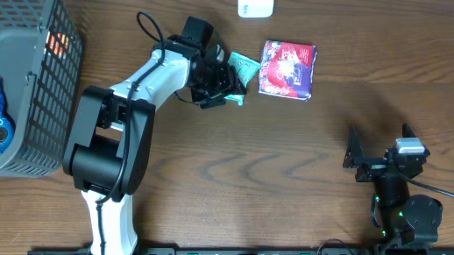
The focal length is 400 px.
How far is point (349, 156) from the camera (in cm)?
75.5
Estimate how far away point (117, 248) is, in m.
0.630
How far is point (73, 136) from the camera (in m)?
0.505
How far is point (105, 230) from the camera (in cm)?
59.0
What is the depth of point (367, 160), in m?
0.698
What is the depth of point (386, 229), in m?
0.673
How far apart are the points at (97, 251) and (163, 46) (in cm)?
34.9
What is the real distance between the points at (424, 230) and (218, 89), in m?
0.449
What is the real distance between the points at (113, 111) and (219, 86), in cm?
33.3
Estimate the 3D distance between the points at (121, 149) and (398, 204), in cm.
43.3
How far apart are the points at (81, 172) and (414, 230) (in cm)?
47.6
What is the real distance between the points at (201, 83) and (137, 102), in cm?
29.5
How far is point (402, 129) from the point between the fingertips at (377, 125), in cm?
4.9
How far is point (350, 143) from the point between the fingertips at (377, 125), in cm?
6.3
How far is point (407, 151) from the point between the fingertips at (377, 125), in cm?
7.4
